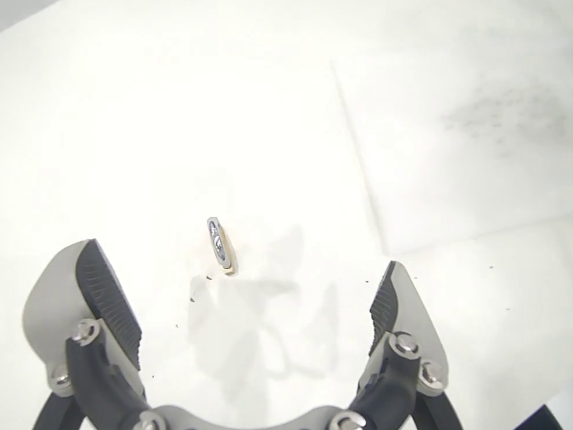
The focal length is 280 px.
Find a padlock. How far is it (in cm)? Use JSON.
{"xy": [219, 244], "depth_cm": 22.5}
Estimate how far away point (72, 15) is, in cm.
28.5
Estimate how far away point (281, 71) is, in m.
0.273
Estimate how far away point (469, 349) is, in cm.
24.3
